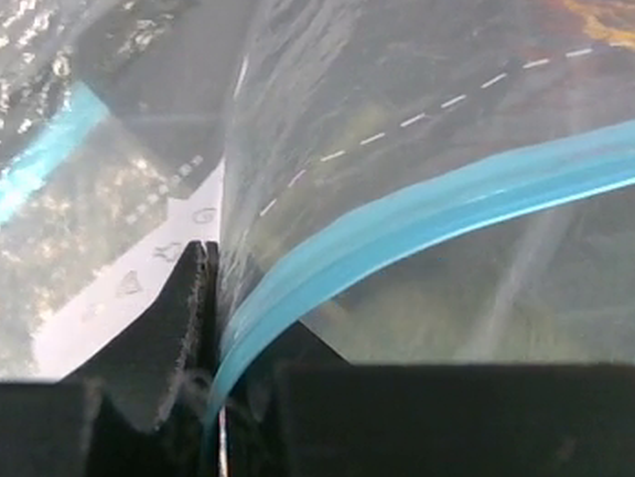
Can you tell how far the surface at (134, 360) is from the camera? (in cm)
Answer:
8.6
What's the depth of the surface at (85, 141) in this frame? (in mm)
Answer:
265
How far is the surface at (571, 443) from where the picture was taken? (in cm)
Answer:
3.5
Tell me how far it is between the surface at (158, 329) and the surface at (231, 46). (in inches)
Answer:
7.7
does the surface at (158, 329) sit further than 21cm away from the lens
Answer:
No.
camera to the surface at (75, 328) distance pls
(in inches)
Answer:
11.3
